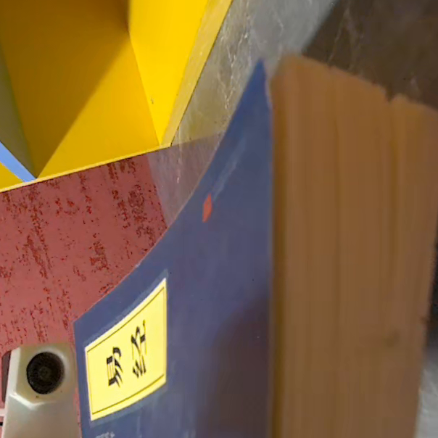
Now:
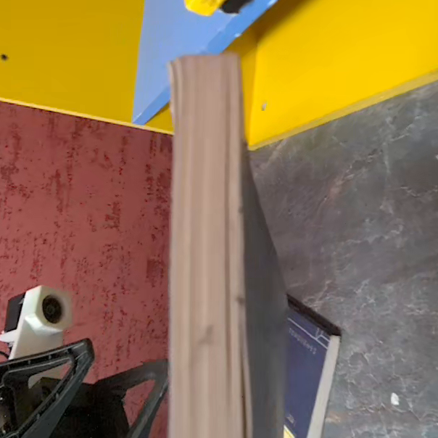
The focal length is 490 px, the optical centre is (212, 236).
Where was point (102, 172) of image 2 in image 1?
[71, 219]
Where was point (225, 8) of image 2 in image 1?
out of view
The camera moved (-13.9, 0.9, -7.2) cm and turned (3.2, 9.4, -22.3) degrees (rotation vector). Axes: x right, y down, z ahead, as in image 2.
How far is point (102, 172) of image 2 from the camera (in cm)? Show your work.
Match in image 1: (71, 219)
Lens distortion: small
With the camera's turn undone = (71, 219) rotated by (-3.2, -9.4, 22.3) degrees = (-5, 174)
Parallax in x = -5 - 102 = -107 px
Pixels from centre = -5 - 212 = -217 px
Depth = (focal length · move right - pixels from centre · move ahead) / parallax = (490 · (-13.9) - (-217) · (-7.2)) / (-107) = (-6811 - 1562.4) / (-107) = -8373.4 / (-107) = 78.3 cm
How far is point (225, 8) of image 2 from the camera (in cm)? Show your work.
Match in image 1: out of view, so can't triangulate
Depth by eye ≈ 23.3 cm
